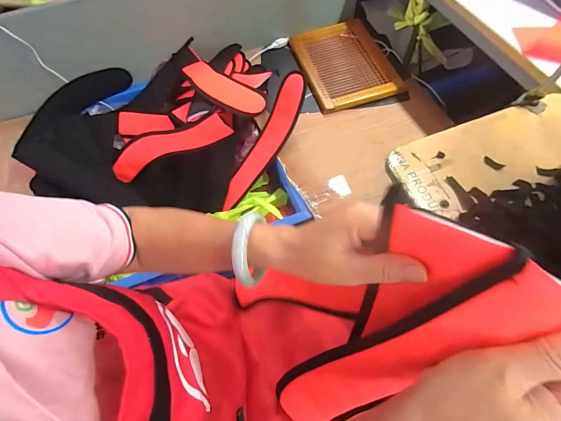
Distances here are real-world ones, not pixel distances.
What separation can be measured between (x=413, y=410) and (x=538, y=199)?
37.0 centimetres

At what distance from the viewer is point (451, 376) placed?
19.0 centimetres

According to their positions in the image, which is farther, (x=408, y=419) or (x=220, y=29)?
(x=220, y=29)

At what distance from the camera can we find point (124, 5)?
75.5cm

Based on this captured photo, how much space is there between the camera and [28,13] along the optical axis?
2.327 ft

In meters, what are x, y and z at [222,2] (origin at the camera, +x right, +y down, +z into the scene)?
(-0.159, -0.566, 0.827)

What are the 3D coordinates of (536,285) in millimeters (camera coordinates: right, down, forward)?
(137, 40, 163)

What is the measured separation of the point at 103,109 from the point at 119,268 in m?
0.766

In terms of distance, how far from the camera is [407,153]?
468mm

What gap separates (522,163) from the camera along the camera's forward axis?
0.445m

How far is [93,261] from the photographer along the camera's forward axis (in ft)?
0.928

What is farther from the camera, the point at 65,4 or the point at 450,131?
the point at 65,4

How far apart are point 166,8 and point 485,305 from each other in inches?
36.88

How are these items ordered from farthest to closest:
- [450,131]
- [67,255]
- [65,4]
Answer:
[65,4], [450,131], [67,255]

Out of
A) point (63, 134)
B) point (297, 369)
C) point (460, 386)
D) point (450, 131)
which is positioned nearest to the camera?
point (460, 386)

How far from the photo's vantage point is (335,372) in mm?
295

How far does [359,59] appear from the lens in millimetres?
893

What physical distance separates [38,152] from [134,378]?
0.819 metres

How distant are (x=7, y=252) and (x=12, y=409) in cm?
11.2

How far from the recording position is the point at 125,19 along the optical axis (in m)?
0.784

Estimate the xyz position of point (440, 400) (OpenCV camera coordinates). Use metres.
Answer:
(0.100, 0.118, 0.189)

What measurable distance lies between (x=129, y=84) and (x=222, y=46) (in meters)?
0.299

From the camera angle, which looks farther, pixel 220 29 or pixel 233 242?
pixel 220 29
